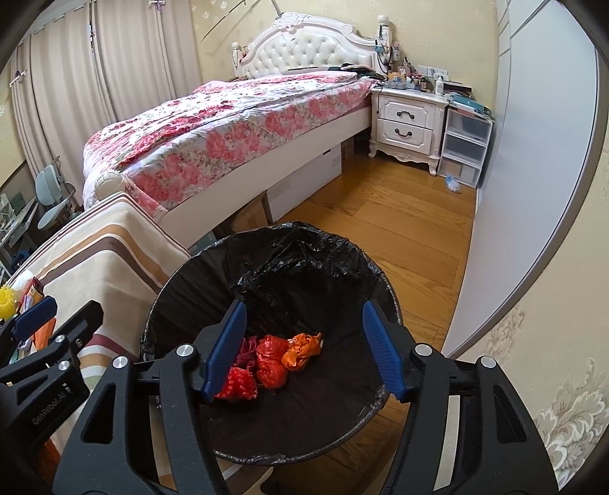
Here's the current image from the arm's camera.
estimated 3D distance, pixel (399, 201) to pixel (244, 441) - 1303mm
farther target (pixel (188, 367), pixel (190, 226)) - Pixel (190, 226)
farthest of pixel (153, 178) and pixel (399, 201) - Pixel (399, 201)
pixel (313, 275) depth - 285mm
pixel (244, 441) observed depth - 147mm
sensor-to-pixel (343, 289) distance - 270mm
